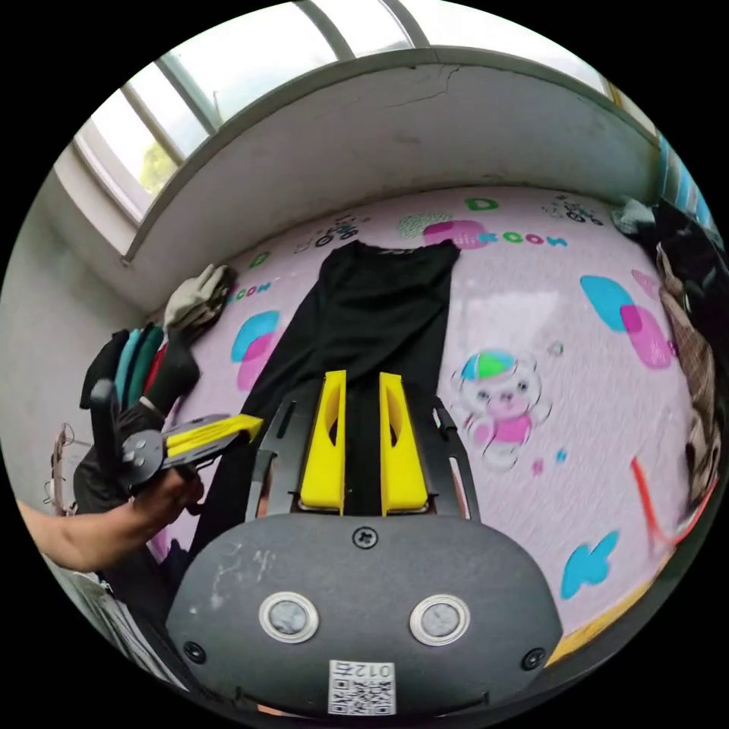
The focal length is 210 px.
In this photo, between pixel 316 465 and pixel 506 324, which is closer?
pixel 316 465

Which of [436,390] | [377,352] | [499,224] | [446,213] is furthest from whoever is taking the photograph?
[446,213]

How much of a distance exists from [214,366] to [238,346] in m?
0.079

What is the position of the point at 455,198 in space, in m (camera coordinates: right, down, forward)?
(0.227, -0.425, 0.393)

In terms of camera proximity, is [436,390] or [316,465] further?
[436,390]

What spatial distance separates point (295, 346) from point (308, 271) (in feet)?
0.685

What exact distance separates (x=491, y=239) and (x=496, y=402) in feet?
0.971

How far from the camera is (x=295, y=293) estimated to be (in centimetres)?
39.4

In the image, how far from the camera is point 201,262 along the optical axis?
27.68 inches

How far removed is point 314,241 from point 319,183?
0.670ft

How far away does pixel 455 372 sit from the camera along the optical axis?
0.726 feet

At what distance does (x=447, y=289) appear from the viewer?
0.267 meters

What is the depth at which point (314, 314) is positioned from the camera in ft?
1.037

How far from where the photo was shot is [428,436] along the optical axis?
0.078m

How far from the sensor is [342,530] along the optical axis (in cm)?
4.4

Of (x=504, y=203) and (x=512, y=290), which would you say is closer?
(x=512, y=290)

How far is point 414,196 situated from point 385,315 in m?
0.449

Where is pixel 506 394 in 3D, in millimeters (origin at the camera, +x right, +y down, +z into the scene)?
(149, 25, 191)

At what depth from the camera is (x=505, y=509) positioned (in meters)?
0.144

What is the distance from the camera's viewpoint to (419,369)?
232mm

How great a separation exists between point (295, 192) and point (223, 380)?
1.866 feet

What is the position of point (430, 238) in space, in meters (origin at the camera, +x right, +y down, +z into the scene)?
(0.122, -0.241, 0.335)

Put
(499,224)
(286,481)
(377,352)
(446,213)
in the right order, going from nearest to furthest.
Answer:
(286,481), (377,352), (499,224), (446,213)
